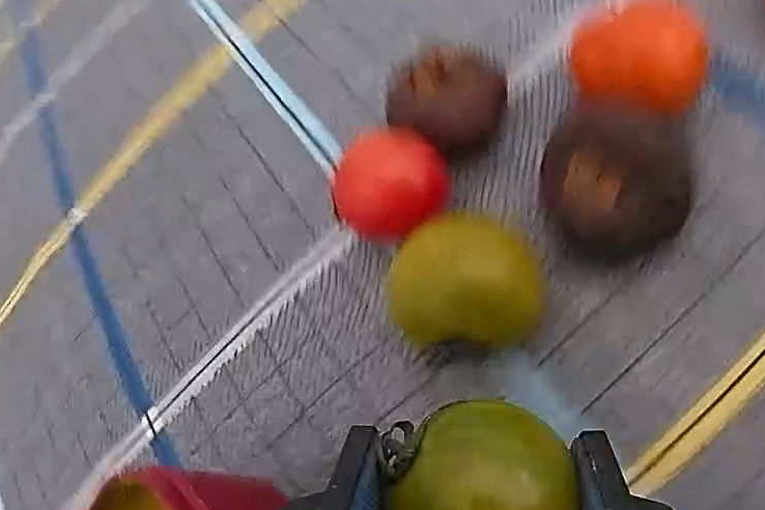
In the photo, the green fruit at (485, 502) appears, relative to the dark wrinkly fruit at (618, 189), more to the left.
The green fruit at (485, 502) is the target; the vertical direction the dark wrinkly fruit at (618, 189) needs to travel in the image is down.
